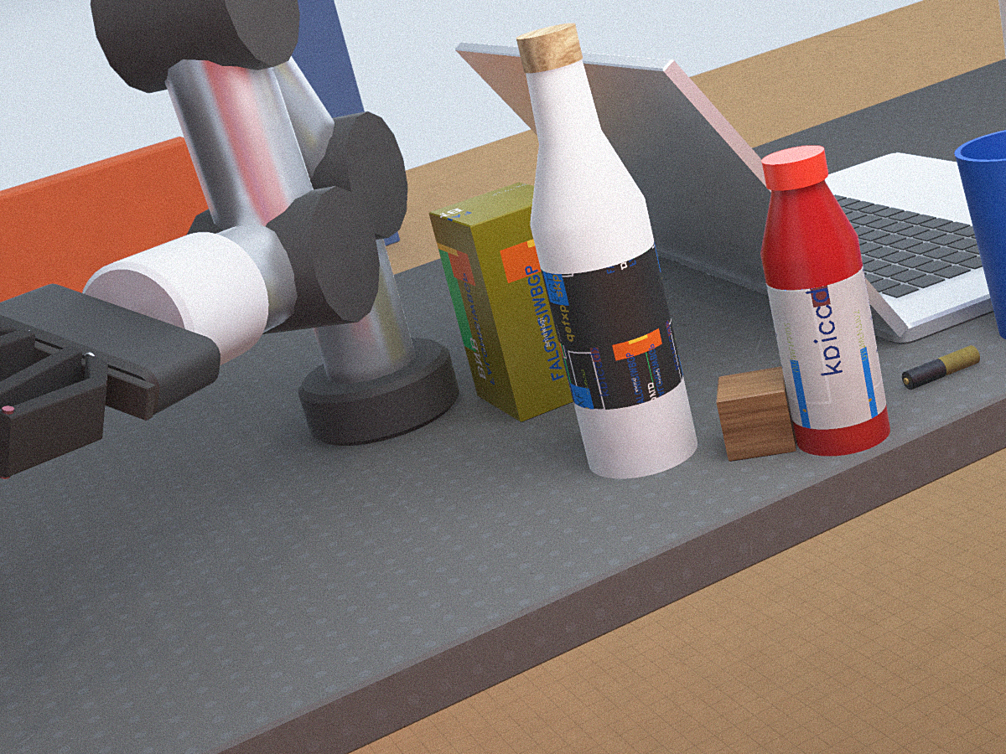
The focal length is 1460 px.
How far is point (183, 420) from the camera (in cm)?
104.7
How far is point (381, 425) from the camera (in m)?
0.901
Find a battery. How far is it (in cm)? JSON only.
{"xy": [941, 367], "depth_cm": 78.4}
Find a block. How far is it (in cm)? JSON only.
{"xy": [755, 414], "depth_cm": 74.2}
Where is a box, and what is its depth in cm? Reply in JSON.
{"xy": [502, 302], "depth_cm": 85.7}
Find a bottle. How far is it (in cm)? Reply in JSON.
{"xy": [602, 275], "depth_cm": 72.8}
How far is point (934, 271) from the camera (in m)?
0.915
